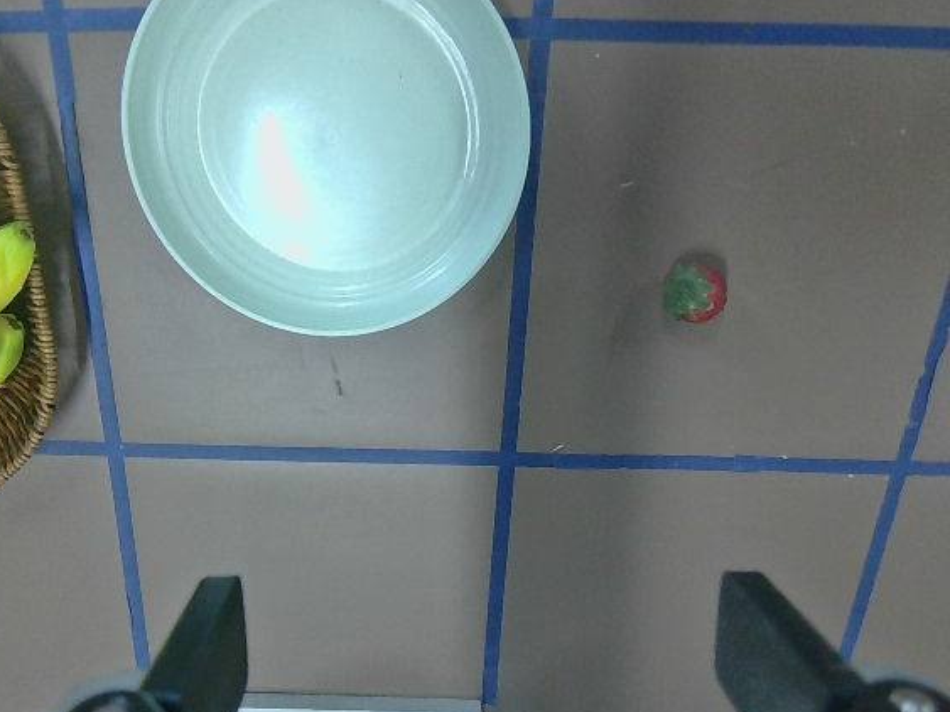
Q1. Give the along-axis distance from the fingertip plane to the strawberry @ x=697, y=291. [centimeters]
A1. 26.3 centimeters

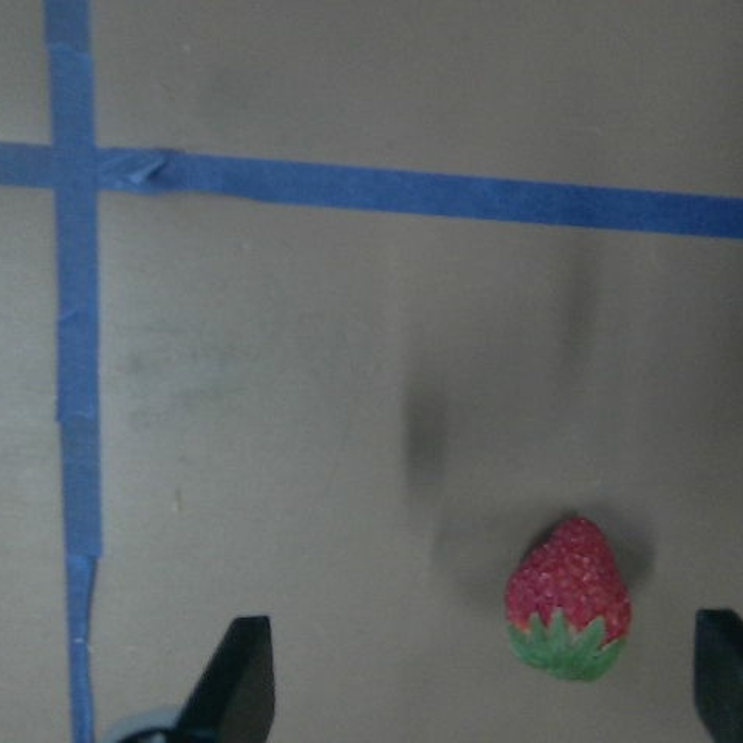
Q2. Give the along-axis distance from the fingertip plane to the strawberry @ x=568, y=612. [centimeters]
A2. 1.6 centimeters

